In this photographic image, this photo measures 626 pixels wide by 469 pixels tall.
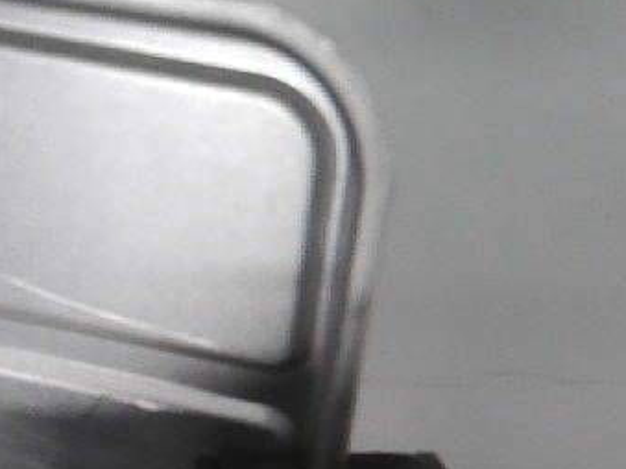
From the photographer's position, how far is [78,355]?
12.7 centimetres

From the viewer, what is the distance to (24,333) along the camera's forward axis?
127 mm

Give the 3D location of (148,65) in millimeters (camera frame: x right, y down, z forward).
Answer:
(-21, -22, 117)

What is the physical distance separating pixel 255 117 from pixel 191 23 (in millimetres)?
14

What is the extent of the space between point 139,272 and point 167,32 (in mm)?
32

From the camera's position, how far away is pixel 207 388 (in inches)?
4.88

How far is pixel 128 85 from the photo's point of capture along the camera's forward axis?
0.119 meters

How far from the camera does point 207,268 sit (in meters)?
0.122

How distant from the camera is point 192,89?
4.59 inches

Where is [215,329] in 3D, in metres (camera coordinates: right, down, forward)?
(-0.013, 0.013, 0.123)

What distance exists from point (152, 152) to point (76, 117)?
0.011 m

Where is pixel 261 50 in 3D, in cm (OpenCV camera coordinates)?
(-0.6, -2.3, 11.3)

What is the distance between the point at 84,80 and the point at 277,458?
55mm

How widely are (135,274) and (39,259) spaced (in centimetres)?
1.4

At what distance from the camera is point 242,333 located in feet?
0.403

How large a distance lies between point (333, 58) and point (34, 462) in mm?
72

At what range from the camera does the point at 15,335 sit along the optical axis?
0.419 ft

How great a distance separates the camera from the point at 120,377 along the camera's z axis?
0.126 metres
